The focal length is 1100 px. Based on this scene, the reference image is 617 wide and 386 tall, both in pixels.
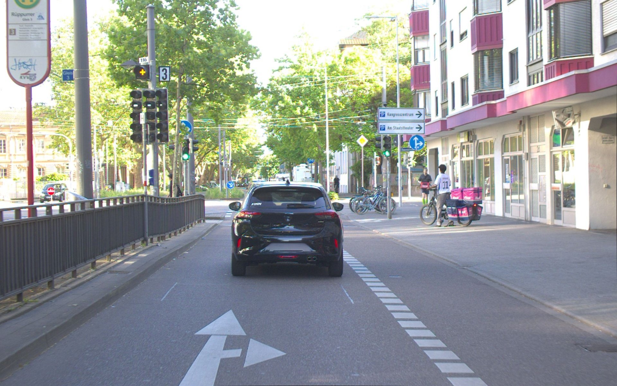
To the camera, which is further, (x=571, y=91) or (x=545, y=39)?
(x=545, y=39)

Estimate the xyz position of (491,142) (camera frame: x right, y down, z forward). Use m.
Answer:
(7.31, -1.83, 43.48)

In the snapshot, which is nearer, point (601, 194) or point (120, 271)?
point (120, 271)

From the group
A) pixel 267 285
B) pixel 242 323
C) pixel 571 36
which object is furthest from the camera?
pixel 571 36

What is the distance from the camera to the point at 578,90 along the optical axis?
26.1 m

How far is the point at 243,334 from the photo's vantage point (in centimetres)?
1058

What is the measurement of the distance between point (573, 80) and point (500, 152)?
15217 mm

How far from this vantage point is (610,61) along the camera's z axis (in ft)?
90.6

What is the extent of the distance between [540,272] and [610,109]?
37.7ft

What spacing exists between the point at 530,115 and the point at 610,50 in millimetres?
8231

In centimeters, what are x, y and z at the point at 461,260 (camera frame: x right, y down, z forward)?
(284, 130, 2014)

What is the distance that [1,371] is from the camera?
25.4 ft

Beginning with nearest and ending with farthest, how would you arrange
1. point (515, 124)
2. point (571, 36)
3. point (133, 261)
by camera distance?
1. point (133, 261)
2. point (571, 36)
3. point (515, 124)

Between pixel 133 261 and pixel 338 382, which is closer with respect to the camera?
pixel 338 382

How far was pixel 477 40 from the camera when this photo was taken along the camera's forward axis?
149ft

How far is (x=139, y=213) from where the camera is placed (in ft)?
62.6

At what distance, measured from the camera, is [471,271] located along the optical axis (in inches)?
717

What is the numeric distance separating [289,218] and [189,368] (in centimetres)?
734

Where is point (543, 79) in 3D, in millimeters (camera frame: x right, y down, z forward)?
(7472, -3431, 34720)

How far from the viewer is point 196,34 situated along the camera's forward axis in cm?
3361

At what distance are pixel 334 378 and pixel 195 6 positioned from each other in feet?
95.3

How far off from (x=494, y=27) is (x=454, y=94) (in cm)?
1336

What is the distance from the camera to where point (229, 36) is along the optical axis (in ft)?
112
